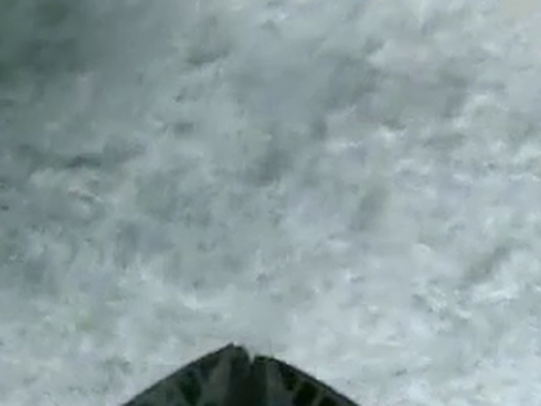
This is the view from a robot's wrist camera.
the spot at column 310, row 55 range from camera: 9.4 inches.
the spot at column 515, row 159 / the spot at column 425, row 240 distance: 1.4 inches.
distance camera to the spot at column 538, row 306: 9.0 inches.
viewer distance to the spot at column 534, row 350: 9.0 inches.
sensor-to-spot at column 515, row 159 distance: 9.3 inches.
